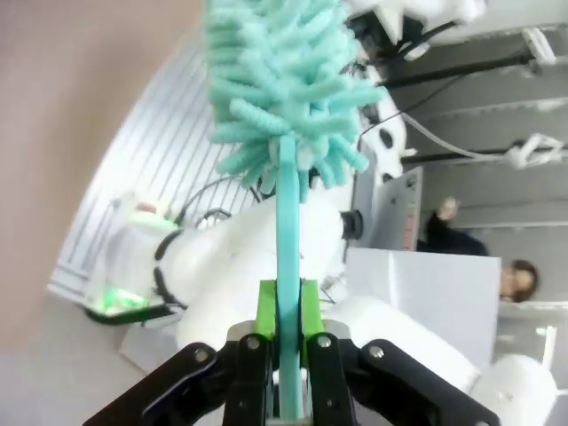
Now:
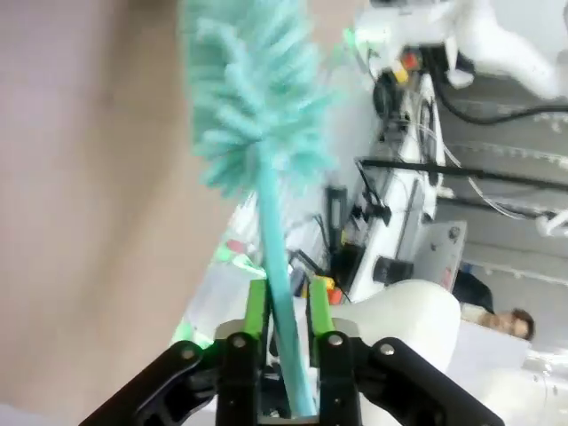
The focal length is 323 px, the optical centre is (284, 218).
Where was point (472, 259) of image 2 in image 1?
[469, 223]
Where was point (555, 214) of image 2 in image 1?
[524, 141]
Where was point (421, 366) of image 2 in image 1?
on the gripper
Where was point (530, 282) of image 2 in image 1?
[534, 232]
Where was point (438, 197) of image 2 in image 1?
[401, 158]
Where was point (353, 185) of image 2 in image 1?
hidden
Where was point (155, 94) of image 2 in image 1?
[31, 75]
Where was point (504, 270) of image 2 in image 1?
[504, 226]
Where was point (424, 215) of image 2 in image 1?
[384, 175]
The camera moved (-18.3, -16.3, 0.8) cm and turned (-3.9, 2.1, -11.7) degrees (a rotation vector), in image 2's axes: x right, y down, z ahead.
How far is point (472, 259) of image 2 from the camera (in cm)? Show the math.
Match in image 1: (469, 223)
Lens distortion: too large to triangulate
Estimated depth ≈ 237.5 cm
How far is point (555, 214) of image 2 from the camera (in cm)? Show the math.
Match in image 1: (524, 141)
Lens distortion: too large to triangulate
Estimated depth ≈ 103.8 cm
